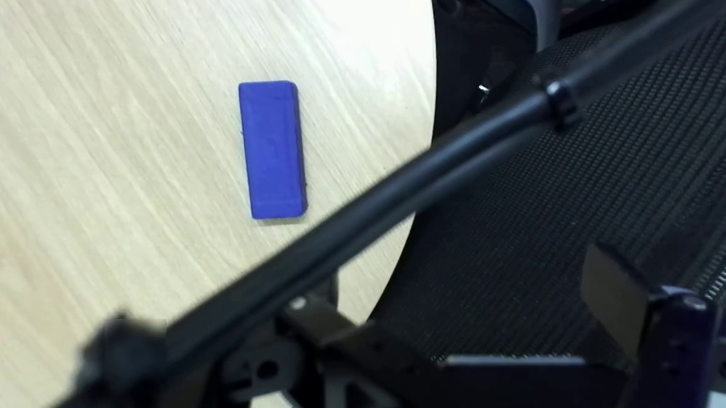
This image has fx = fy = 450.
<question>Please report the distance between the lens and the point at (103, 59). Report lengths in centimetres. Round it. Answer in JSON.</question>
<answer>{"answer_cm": 43}</answer>
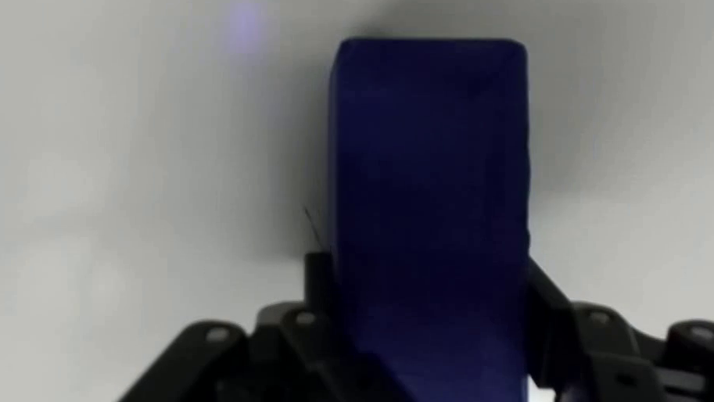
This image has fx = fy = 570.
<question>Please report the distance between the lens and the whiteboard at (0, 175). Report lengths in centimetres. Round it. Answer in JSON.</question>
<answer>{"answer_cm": 16}</answer>
